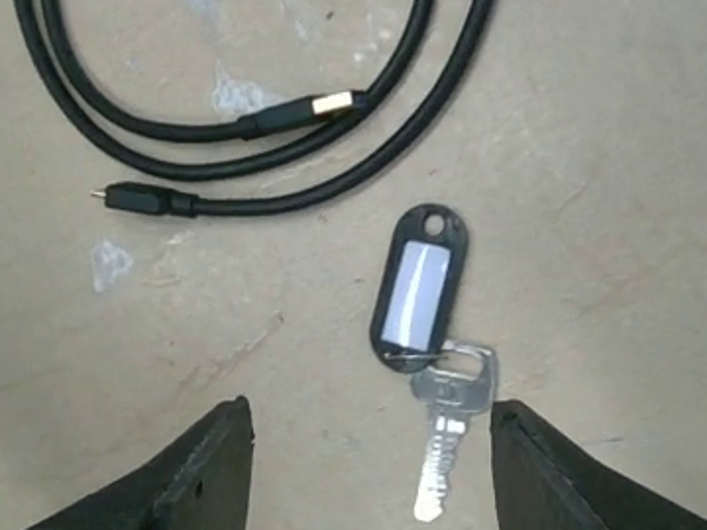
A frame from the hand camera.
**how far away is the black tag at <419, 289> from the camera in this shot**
Roughly 24.3 centimetres.

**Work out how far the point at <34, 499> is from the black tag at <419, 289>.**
Roughly 15.2 centimetres.

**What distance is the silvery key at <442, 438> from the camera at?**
Roughly 24.5 centimetres.

